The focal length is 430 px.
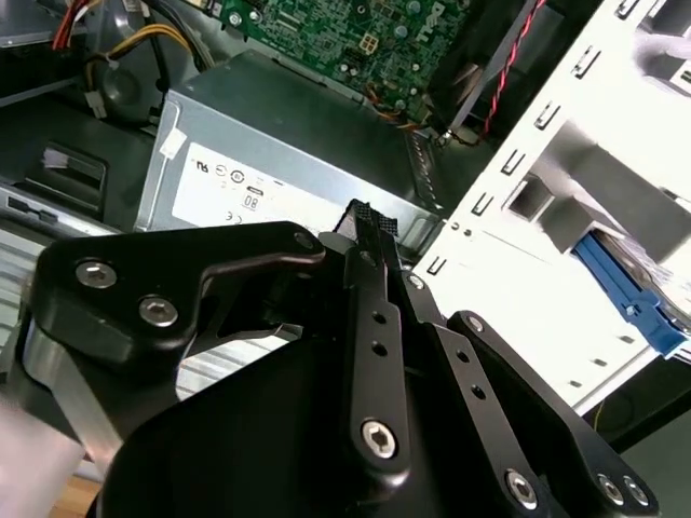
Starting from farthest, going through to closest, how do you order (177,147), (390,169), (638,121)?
1. (638,121)
2. (390,169)
3. (177,147)

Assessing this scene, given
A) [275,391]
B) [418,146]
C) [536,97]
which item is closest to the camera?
[275,391]

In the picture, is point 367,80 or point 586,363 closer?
point 367,80

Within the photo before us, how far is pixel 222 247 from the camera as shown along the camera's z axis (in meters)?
0.09

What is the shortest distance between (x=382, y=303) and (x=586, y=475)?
51mm

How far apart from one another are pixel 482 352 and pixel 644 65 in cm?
31.3

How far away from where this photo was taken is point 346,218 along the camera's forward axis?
158mm

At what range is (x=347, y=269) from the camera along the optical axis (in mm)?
112

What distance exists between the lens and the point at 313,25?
296 millimetres

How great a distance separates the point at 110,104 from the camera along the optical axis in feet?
1.10

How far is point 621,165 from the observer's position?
1.002 feet

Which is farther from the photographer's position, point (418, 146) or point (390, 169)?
point (418, 146)

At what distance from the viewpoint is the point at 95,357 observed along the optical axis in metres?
0.07

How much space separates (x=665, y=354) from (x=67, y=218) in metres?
0.34

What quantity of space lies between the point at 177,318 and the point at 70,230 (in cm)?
18.6

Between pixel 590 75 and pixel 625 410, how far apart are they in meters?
1.93

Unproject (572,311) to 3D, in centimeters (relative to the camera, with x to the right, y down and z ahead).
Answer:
(23.6, 5.6, 43.7)

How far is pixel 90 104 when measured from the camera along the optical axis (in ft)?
1.06

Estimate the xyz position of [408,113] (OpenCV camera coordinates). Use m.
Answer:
(0.049, -0.108, 0.322)

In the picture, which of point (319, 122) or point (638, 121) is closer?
point (319, 122)

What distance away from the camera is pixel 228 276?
91 millimetres

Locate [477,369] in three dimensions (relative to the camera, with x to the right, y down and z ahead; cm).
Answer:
(2.9, 2.4, 9.2)

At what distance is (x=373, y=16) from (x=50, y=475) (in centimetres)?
46.5
